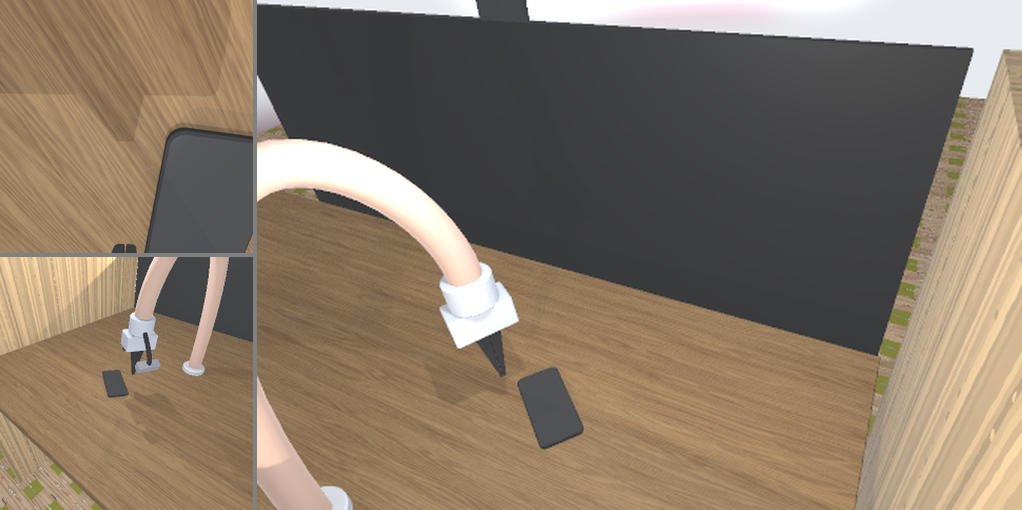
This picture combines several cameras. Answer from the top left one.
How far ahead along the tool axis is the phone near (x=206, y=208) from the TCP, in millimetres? 61 mm more.
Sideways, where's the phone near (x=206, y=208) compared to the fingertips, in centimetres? My estimate is 4.7 cm right.
